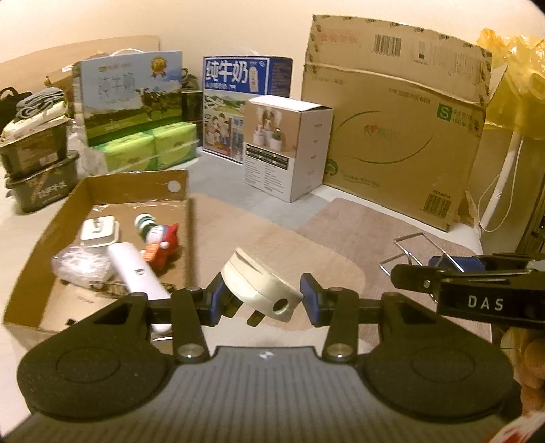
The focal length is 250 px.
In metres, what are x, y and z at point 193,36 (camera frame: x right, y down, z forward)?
(-0.474, -1.173, 1.316)

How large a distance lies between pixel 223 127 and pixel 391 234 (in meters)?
0.48

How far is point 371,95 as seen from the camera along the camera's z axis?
43.2cm

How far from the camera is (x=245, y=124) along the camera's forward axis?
48.8 centimetres

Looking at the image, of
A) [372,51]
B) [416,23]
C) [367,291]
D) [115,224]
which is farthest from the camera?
[416,23]

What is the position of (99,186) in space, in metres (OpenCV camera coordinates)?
(-0.316, -0.056, 0.408)

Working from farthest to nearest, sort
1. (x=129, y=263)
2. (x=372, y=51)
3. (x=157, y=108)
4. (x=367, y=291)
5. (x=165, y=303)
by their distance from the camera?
(x=157, y=108) → (x=372, y=51) → (x=367, y=291) → (x=129, y=263) → (x=165, y=303)

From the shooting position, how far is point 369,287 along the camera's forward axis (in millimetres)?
321

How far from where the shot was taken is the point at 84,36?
3.183 feet

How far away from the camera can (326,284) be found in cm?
32.5

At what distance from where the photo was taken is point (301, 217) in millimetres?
459

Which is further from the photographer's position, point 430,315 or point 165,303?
point 165,303

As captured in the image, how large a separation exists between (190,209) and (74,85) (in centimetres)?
43.0

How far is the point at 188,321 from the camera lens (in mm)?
76

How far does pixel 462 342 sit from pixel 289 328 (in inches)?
9.21

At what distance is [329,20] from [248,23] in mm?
947

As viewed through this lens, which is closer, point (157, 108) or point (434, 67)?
point (434, 67)

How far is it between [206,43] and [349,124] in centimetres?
130.8

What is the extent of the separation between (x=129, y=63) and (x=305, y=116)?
415mm

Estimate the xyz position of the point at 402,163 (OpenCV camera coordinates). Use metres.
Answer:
(0.276, -0.105, 0.453)

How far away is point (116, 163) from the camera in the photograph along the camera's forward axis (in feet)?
1.53

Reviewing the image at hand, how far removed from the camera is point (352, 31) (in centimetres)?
39.7

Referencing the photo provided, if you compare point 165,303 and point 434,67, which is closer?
point 165,303
